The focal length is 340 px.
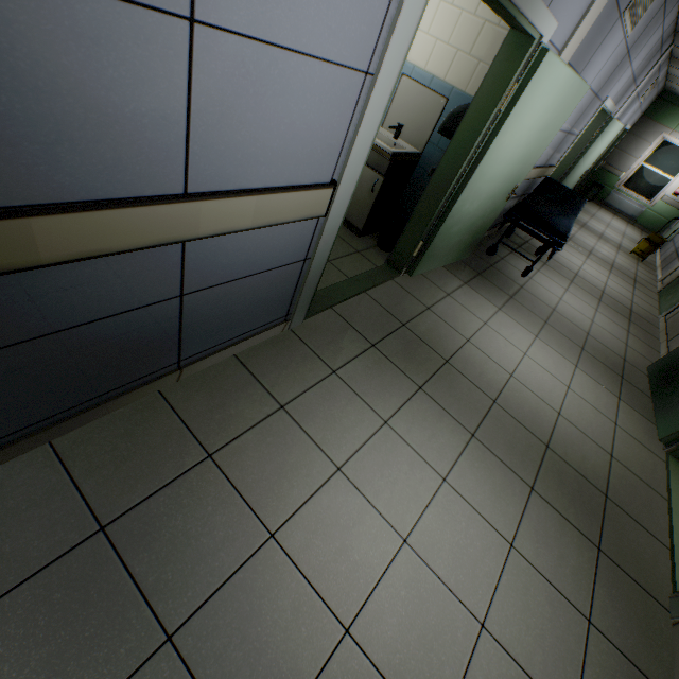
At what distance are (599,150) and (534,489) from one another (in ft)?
28.1

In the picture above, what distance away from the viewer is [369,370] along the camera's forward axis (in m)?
2.57

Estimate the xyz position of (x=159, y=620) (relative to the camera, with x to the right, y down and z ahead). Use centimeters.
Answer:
(-68, 106, 129)

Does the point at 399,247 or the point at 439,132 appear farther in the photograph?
the point at 399,247

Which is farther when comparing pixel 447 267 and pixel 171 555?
pixel 447 267

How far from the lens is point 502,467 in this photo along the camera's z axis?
2379mm

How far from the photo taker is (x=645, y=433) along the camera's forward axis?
10.8 feet

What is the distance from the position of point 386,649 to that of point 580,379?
327 centimetres

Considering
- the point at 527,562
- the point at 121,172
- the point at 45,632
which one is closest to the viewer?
the point at 121,172

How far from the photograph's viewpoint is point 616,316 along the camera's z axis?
520 cm

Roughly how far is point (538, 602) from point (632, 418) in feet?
8.25

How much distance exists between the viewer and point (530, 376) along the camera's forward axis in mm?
3279

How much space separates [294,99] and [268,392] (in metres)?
1.53

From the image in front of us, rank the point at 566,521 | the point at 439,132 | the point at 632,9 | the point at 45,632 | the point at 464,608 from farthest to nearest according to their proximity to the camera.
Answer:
1. the point at 632,9
2. the point at 439,132
3. the point at 566,521
4. the point at 464,608
5. the point at 45,632

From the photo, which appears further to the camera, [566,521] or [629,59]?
[629,59]

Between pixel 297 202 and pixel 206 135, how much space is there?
1.77 feet

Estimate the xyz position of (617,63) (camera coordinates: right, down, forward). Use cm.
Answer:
(360, -357, 439)

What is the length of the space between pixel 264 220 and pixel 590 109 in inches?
240

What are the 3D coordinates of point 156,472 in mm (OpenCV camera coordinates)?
(-871, 633, 1615)

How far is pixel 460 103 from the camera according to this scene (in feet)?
10.9

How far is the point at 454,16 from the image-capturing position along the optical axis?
3098 millimetres

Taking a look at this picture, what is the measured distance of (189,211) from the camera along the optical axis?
4.03 ft

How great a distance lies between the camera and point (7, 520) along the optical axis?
1.33m
